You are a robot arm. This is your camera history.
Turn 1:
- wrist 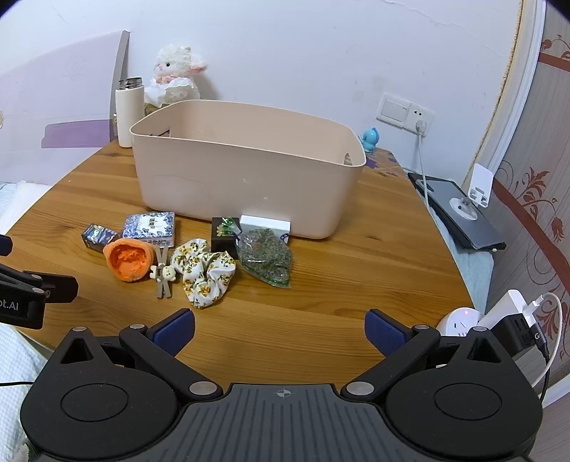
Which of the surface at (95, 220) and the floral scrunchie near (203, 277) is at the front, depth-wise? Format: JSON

{"answer": "floral scrunchie near (203, 277)"}

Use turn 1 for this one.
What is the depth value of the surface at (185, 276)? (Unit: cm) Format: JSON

{"answer_cm": 24.4}

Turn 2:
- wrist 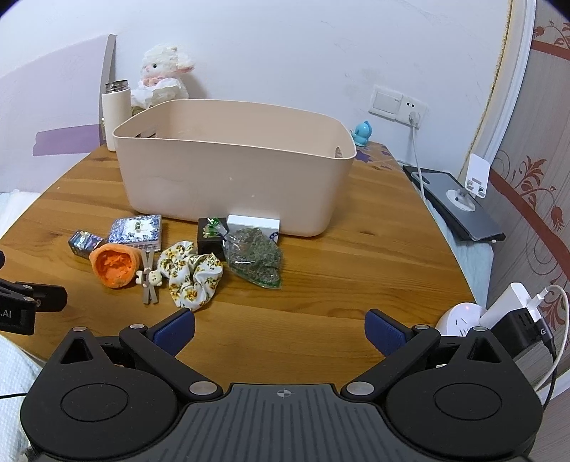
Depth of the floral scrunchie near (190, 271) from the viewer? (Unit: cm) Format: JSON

{"answer_cm": 24.4}

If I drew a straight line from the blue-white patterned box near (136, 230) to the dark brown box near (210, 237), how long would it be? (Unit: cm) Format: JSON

{"answer_cm": 9.2}

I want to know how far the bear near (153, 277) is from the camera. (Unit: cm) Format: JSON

{"answer_cm": 23.1}

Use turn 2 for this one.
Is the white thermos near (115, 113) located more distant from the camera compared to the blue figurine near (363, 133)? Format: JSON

{"answer": false}

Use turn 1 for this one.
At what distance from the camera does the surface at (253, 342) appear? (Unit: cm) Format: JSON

{"answer_cm": 22.6}

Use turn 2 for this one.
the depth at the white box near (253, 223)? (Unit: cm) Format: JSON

{"answer_cm": 28.9}

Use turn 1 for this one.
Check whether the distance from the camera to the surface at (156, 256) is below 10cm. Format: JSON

{"answer": false}

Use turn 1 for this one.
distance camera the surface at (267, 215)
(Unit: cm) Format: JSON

{"answer_cm": 30.6}

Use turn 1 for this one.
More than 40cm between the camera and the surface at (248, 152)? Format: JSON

{"answer": false}

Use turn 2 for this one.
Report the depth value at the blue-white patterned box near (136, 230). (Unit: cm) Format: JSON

{"answer_cm": 26.4}

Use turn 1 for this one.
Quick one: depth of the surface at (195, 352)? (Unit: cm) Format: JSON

{"answer_cm": 20.7}

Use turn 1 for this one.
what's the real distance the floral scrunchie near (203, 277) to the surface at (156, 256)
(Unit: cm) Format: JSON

{"answer_cm": 6.1}

